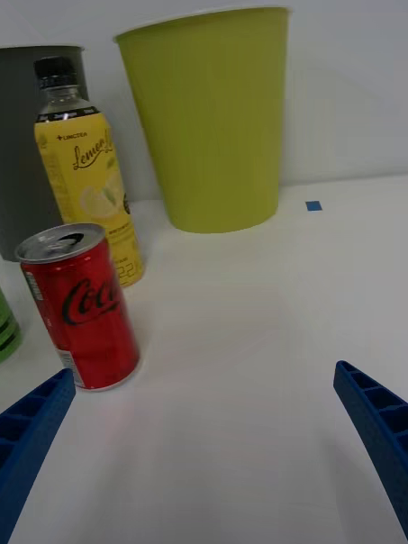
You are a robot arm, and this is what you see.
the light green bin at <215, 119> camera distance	0.381 meters
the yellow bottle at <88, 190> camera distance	0.307 meters
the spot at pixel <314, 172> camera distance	0.582 meters
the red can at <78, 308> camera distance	0.205 meters
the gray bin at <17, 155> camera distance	0.383 meters
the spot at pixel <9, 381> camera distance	0.264 meters
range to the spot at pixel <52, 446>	0.210 meters
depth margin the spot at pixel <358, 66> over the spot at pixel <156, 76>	0.130 meters
